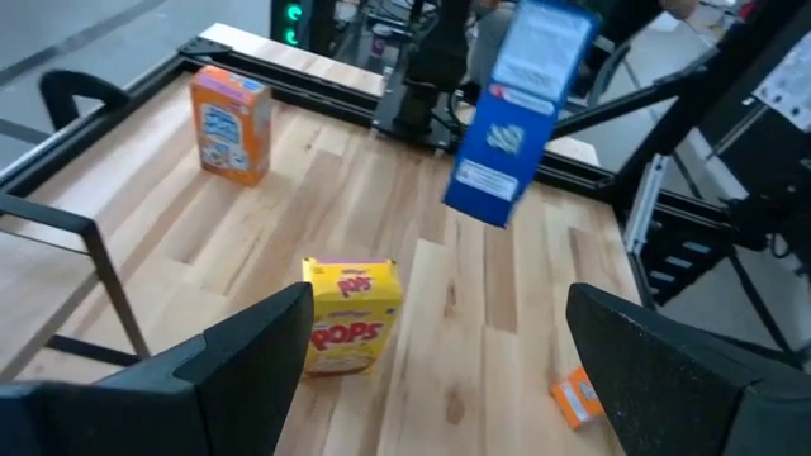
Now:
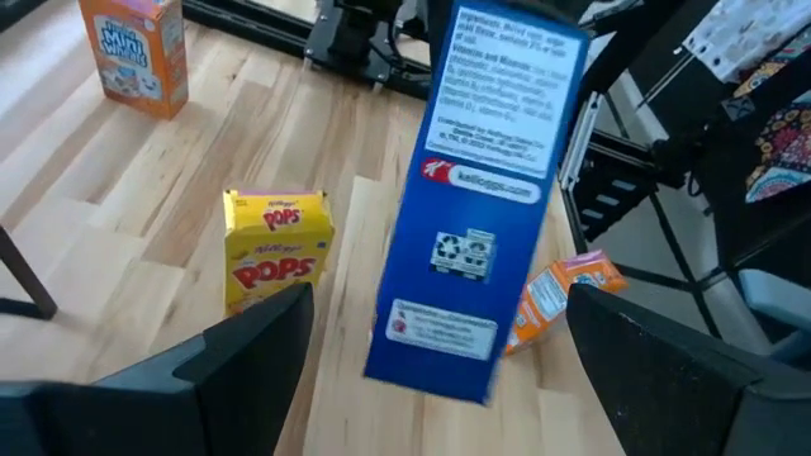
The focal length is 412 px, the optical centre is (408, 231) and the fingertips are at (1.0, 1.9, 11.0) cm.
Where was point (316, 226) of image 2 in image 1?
[385, 293]
